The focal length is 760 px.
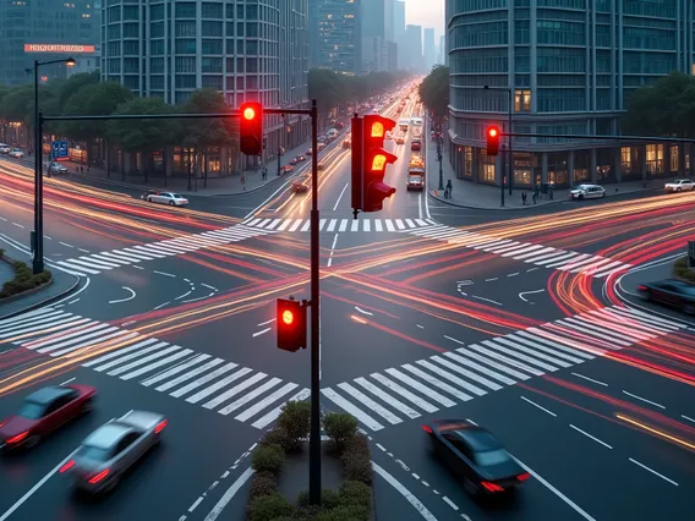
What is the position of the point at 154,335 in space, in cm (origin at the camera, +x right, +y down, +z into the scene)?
(-793, 310, 3084)

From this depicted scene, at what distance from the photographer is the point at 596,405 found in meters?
23.7

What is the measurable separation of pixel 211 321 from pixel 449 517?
60.1 feet

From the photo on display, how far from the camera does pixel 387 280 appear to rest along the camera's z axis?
4107cm

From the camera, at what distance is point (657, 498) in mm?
17787

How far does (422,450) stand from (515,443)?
8.56ft

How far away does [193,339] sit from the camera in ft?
99.5

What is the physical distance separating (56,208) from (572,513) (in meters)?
58.9

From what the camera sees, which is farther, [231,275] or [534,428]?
[231,275]

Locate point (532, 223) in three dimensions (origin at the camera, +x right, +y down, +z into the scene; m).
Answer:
(14.97, -3.02, 61.64)

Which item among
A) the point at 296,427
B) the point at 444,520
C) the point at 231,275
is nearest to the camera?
the point at 444,520

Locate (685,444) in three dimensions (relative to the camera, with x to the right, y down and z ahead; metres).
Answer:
(9.10, 4.96, 20.68)

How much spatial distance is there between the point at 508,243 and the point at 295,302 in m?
39.3

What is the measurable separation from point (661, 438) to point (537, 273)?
23019 mm

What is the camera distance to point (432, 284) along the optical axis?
132 ft

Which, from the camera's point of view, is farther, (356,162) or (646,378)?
(646,378)

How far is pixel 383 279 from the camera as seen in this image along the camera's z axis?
41.3 meters

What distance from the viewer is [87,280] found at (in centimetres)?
4150

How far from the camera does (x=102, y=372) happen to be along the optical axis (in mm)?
26392

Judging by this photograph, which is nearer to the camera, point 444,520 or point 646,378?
point 444,520

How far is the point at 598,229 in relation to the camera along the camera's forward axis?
191ft

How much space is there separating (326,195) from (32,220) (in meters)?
29.5

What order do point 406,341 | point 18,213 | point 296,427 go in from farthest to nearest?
point 18,213, point 406,341, point 296,427
